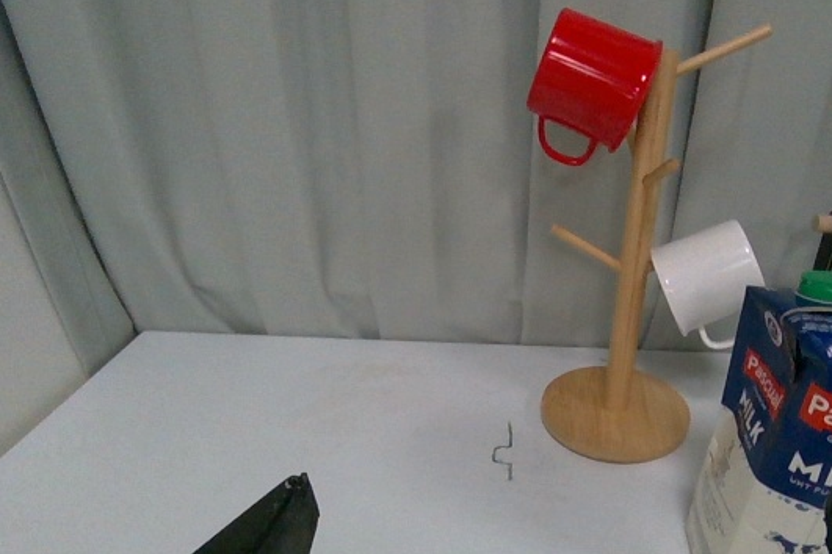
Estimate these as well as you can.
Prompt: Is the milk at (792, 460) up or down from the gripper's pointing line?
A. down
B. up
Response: A

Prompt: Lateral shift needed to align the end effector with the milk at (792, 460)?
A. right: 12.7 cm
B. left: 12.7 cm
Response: A

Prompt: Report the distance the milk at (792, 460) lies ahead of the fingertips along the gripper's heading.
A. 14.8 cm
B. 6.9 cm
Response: A

